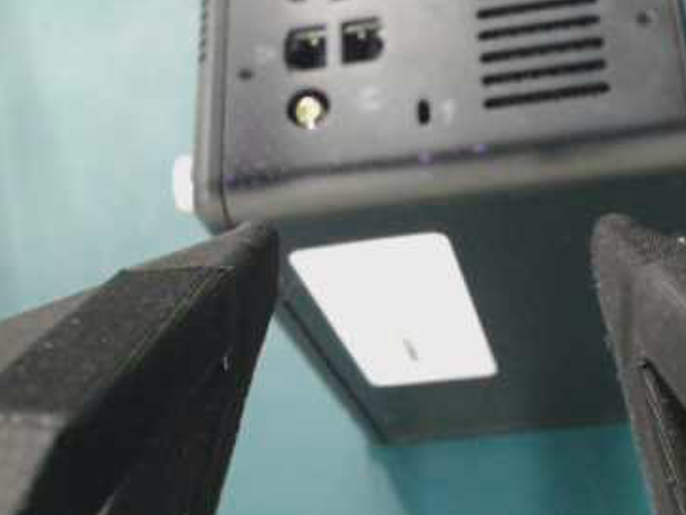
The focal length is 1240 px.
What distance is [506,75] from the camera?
0.288 meters

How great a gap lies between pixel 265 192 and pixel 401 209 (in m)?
0.032

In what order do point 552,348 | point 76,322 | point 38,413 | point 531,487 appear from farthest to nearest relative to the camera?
point 531,487 → point 552,348 → point 76,322 → point 38,413

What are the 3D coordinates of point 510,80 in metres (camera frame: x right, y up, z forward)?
(0.039, 0.042, 0.289)

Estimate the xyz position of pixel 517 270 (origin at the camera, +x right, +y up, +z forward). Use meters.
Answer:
(0.046, -0.004, 0.322)

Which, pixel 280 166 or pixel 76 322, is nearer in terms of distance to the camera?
pixel 76 322

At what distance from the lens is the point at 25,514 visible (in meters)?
0.081

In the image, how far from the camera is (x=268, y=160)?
0.963ft

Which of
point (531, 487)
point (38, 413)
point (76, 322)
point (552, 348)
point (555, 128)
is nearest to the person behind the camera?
point (38, 413)

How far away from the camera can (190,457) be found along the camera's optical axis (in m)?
0.132

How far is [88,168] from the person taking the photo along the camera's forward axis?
0.530 m

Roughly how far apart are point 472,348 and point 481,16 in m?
0.114

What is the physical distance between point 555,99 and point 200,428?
0.559 feet

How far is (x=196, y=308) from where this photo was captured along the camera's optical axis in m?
0.121

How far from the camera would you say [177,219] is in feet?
1.674

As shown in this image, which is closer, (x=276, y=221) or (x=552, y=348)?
(x=276, y=221)

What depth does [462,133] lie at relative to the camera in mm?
284

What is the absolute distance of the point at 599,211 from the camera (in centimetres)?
29.3

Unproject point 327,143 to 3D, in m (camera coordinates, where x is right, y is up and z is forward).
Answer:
(-0.004, 0.027, 0.291)

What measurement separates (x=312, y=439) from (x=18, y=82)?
218 mm

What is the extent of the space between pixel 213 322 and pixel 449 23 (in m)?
0.185

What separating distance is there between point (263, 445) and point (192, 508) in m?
0.341

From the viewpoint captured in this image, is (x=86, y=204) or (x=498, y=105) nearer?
(x=498, y=105)
